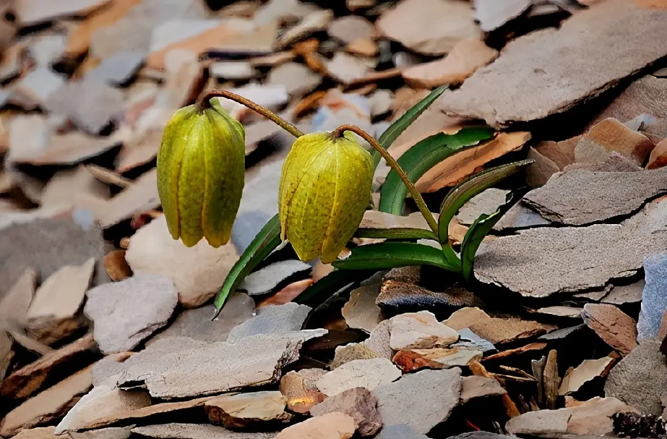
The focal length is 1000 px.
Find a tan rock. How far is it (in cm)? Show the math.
Pixel: (570, 419)
Edges: (505, 428), (636, 410)
Span in pixels = √((636 - 505)² + (428 - 410)²) = 132 px
Real span ≈ 2.8 cm
Distance = focal length · real span / span in pixels = 1000 · 2.8 / 132 = 21.2 cm
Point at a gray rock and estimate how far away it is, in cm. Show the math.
Pixel: (212, 365)
Edges: (118, 381), (324, 333)
Span in pixels = √((324 - 118)² + (381 - 333)²) = 212 px
Real span ≈ 5.1 cm
Distance = focal length · real span / span in pixels = 1000 · 5.1 / 212 = 24.1 cm
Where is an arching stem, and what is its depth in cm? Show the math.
Pixel: (395, 167)
Edges: (350, 125), (436, 234)
Span in pixels = √((436 - 350)² + (234 - 125)²) = 139 px
Real span ≈ 3.3 cm
Distance = focal length · real span / span in pixels = 1000 · 3.3 / 139 = 23.7 cm
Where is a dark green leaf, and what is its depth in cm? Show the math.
Pixel: (393, 256)
Edges: (332, 264), (456, 268)
Span in pixels = √((456 - 332)² + (268 - 264)²) = 124 px
Real span ≈ 3.2 cm
Distance = focal length · real span / span in pixels = 1000 · 3.2 / 124 = 25.8 cm
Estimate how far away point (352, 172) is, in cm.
22.1
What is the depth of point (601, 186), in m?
0.253
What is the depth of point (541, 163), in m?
0.279
